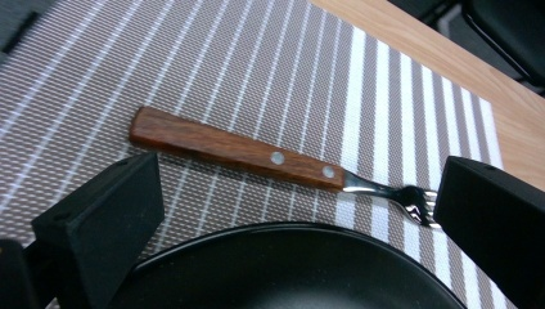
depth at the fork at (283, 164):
5.1 in.
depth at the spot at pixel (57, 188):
3.9 in.
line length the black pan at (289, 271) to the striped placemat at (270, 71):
4.3 in.
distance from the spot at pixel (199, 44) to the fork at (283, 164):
3.1 in.
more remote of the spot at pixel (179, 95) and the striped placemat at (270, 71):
The striped placemat at (270, 71).
